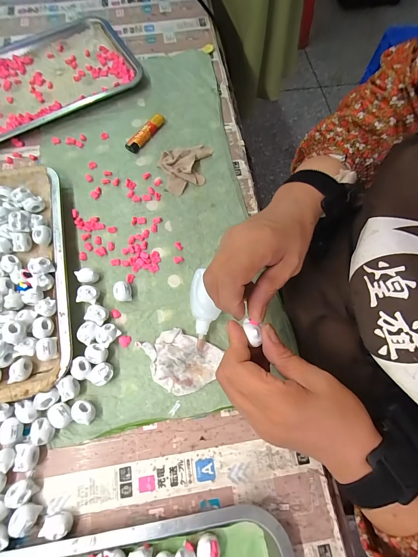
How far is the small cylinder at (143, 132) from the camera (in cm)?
42.4
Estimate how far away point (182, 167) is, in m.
0.390
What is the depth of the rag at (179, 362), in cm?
31.6
